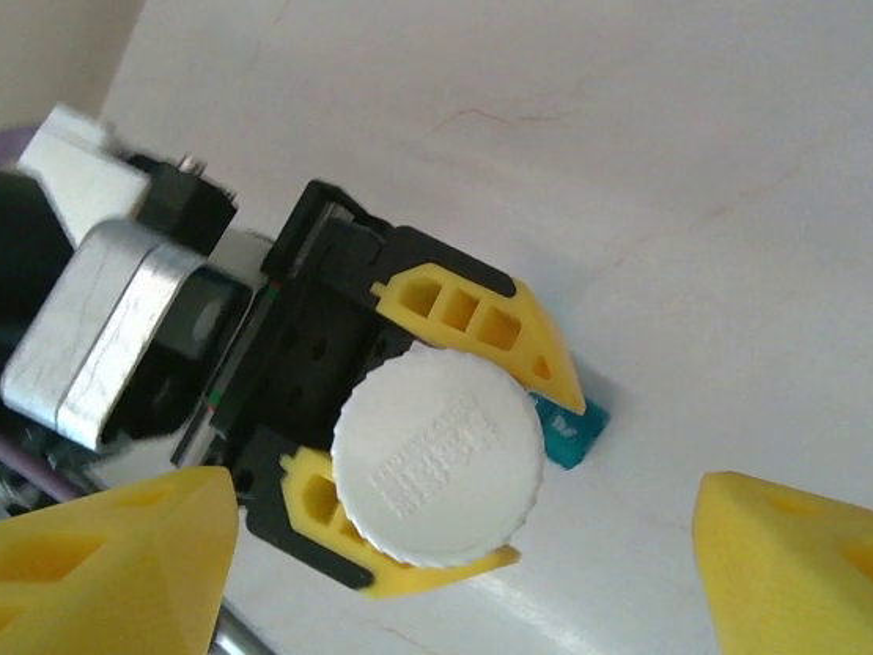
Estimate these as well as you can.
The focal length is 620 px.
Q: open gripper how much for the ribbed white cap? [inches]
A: 1.6
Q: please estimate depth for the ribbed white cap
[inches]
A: 4.6
